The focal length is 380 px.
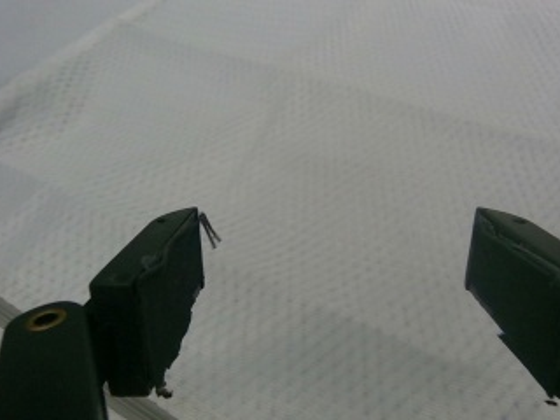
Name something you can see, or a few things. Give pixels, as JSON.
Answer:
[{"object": "mesh bag", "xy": [370, 175]}]

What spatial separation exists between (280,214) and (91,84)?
20.1cm

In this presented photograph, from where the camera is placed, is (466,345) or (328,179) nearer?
(466,345)

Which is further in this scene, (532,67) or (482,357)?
(532,67)

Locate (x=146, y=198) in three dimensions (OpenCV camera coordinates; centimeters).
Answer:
(-8.2, -0.7, 23.9)

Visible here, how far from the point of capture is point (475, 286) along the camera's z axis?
0.298ft

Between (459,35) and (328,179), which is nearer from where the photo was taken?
(328,179)

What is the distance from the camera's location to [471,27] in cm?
30.2

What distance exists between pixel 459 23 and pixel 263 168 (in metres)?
0.215

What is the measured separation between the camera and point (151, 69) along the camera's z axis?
1.025 ft

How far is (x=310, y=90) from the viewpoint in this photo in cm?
27.8

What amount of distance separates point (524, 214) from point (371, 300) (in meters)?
0.103

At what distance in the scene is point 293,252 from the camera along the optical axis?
0.209m

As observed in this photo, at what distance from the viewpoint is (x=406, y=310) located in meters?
0.186

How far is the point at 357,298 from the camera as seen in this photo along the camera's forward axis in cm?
19.2

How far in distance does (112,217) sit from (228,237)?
0.073m

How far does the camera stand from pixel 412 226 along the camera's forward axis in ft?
0.691

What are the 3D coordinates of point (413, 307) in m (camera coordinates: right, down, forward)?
(0.067, 0.049, 0.186)
